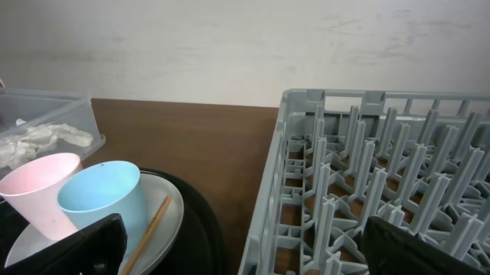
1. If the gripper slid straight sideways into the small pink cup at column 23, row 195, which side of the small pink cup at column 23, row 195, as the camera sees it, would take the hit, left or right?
Right
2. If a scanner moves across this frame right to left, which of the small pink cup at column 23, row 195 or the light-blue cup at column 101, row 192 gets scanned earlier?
The light-blue cup
